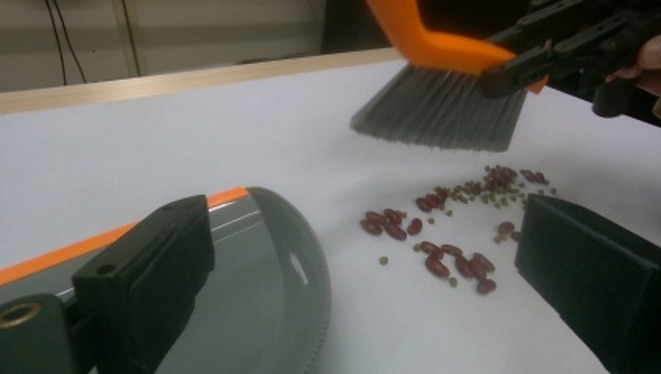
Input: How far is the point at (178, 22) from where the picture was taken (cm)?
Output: 131.1 centimetres
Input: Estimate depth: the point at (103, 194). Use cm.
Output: 22.5 centimetres
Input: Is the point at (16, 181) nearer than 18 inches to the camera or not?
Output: Yep
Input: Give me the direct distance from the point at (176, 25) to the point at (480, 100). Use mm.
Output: 1406 millimetres
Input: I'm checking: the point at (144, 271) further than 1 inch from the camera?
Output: Yep
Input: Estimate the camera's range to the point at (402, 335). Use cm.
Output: 17.7 centimetres
